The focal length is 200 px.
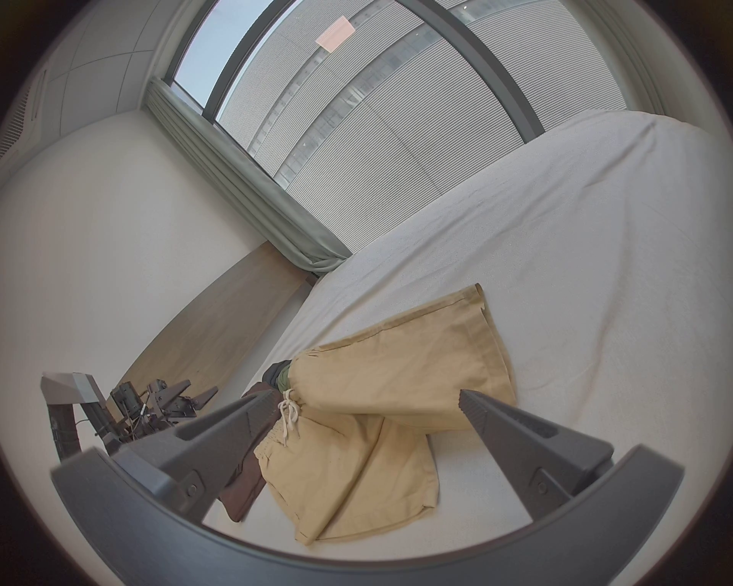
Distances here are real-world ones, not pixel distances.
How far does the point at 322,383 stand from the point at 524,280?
345 millimetres

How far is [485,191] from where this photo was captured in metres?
0.55

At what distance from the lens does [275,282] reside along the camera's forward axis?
119.2 centimetres

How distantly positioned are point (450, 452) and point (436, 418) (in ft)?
0.15

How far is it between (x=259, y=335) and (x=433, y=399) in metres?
1.04

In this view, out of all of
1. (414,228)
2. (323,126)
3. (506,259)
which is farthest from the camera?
(323,126)

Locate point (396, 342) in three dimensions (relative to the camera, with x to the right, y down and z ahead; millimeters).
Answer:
(52, 84, 335)

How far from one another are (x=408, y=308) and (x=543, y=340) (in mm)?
257

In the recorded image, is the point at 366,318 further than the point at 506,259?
Yes

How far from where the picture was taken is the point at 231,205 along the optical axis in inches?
46.08

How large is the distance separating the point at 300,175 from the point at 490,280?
4.198 feet

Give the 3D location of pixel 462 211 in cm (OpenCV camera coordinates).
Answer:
(30.4, -25.7, 55.6)

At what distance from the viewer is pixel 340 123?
894 mm

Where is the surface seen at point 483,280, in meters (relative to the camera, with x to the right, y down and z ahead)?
(0.195, -0.022, 0.300)

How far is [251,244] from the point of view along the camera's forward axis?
4.001 feet

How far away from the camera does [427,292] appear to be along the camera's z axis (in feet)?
1.28

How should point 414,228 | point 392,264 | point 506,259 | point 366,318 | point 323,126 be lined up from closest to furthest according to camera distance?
point 506,259
point 366,318
point 392,264
point 414,228
point 323,126

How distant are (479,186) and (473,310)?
2.039 feet

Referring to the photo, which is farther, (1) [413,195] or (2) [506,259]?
(1) [413,195]

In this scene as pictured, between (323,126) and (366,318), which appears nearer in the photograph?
(366,318)

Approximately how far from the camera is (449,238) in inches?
19.38

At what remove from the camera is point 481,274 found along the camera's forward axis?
312 millimetres

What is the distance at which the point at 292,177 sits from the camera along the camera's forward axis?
1140 mm
